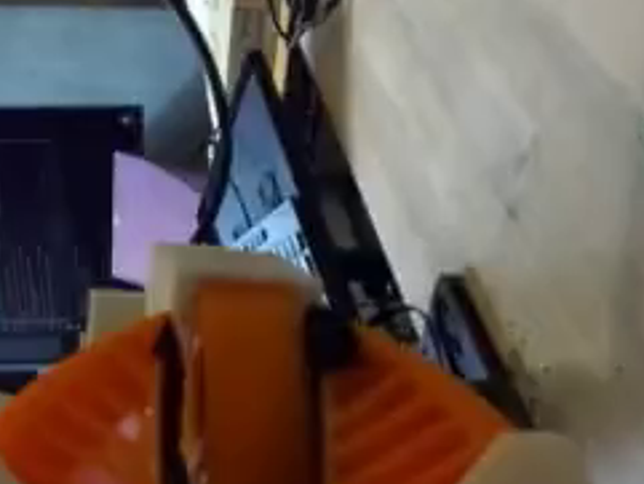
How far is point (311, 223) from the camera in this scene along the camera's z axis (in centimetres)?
71.8

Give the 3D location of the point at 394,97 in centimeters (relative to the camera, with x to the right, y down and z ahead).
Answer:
(4.4, -9.1, 64.0)

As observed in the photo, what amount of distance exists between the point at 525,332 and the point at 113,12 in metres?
3.264

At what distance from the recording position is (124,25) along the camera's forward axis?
3.505m

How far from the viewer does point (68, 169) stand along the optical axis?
80.72 inches

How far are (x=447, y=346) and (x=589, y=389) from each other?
0.133 meters

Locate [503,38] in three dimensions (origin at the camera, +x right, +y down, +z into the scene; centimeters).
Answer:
(8.3, -9.4, 47.6)

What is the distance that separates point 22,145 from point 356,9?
4.827 feet

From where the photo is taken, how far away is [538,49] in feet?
1.438

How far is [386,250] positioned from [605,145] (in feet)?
0.942

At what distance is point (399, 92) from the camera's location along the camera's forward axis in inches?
24.69

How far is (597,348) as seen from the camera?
0.384m

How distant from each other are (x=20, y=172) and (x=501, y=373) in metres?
1.724

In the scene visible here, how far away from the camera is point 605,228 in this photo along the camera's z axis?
15.05 inches

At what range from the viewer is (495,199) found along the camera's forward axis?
480 mm

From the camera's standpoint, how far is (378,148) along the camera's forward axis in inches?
26.48

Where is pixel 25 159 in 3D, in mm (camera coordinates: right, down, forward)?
(-630, -177, 2039)
